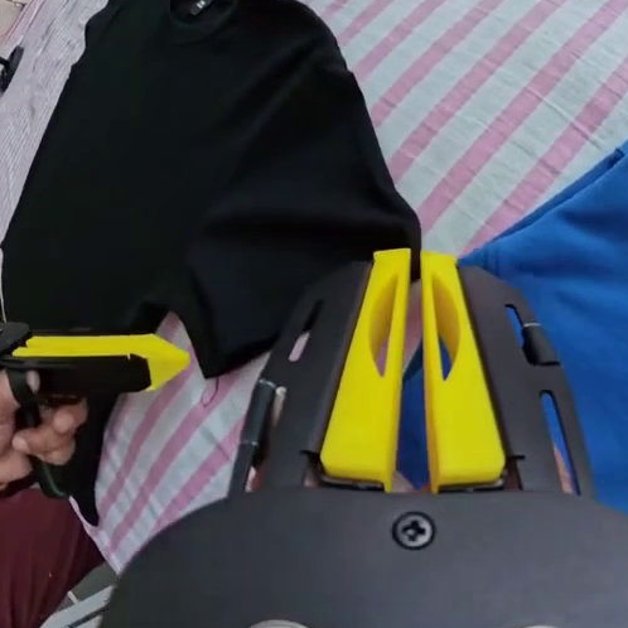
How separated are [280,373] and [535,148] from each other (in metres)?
0.197

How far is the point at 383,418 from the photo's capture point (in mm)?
72

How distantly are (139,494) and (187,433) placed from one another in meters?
0.155

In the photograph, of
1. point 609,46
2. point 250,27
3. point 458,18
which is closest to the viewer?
point 609,46

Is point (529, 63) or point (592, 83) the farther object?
point (529, 63)

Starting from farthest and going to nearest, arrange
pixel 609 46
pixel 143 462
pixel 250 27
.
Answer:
pixel 143 462 > pixel 250 27 > pixel 609 46

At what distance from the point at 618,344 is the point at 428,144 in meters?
0.169

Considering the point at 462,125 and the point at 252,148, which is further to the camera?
the point at 252,148

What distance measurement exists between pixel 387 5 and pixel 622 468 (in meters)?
0.366

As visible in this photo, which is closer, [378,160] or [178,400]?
[378,160]

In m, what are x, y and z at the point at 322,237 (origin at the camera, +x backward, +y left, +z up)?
(-0.234, -0.005, 0.051)

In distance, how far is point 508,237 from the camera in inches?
6.33

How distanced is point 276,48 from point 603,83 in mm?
263

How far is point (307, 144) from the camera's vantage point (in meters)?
0.239

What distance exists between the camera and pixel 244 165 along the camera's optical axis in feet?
0.881

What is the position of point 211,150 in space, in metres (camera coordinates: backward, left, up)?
(-0.290, 0.097, 0.137)

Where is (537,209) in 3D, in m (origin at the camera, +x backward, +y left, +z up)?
(-0.164, -0.125, 0.057)

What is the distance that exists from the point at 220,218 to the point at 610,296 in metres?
0.277

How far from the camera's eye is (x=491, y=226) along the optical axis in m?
0.185

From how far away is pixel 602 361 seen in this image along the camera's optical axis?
135mm

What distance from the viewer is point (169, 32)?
0.345 meters

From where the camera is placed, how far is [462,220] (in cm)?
19.4

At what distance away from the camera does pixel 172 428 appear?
12.90 inches
